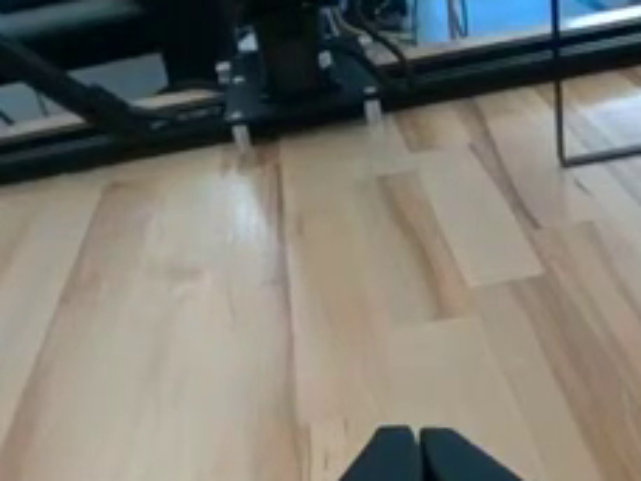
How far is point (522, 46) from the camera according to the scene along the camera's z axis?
77.5 cm

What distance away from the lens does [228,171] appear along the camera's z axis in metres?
0.673

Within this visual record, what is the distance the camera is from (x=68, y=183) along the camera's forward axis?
0.704 metres

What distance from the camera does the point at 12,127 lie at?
0.806 m

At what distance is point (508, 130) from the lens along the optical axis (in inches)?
25.87

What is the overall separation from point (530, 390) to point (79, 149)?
18.40 inches

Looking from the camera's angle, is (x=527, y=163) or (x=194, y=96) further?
(x=194, y=96)

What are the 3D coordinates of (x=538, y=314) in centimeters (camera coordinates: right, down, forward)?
(10.6, 3.6, 43.7)

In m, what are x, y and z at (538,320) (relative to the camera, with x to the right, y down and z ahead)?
(0.105, 0.039, 0.433)

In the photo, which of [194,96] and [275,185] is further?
[194,96]

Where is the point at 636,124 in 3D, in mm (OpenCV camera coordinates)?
(219, -80, 628)

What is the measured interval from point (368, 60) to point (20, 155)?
28.8cm

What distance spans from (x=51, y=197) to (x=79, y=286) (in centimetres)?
16.5

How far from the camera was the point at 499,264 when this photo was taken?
0.485 meters

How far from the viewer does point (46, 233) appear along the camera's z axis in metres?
0.625

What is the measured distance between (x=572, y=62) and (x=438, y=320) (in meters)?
0.374

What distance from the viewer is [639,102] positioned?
2.181 ft

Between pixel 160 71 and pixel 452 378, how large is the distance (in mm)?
727

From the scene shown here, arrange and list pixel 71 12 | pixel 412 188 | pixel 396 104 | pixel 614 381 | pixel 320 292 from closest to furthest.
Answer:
pixel 614 381 < pixel 320 292 < pixel 412 188 < pixel 396 104 < pixel 71 12

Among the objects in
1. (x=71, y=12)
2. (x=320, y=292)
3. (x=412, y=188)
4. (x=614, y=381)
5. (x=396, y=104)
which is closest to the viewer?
(x=614, y=381)

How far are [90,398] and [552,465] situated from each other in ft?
0.717

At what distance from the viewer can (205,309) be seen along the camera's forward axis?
0.492m

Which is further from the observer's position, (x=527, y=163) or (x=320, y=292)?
(x=527, y=163)
